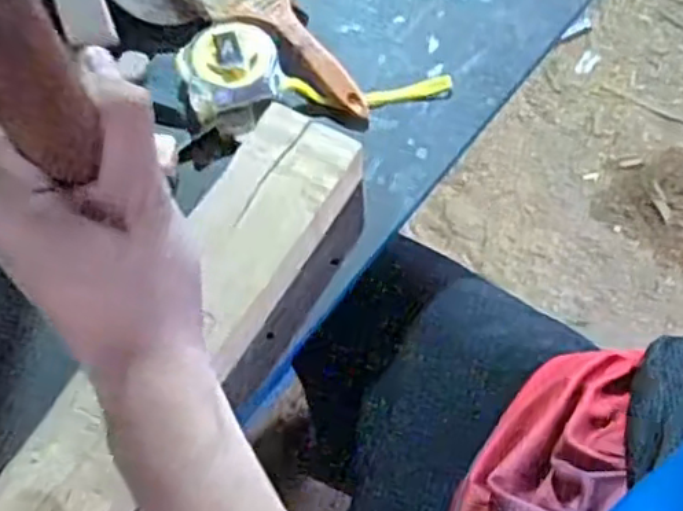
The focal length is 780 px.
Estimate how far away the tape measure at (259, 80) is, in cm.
57.8
